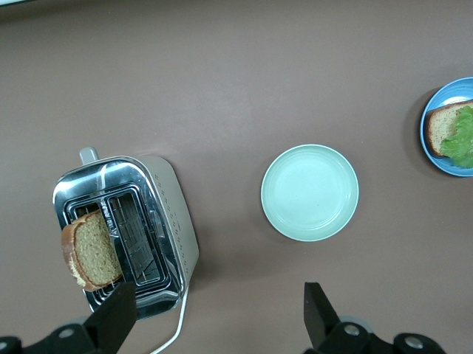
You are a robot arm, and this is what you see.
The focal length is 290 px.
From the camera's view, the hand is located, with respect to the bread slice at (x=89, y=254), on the right.
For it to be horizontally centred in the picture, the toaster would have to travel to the right.
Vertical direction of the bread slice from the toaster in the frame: down
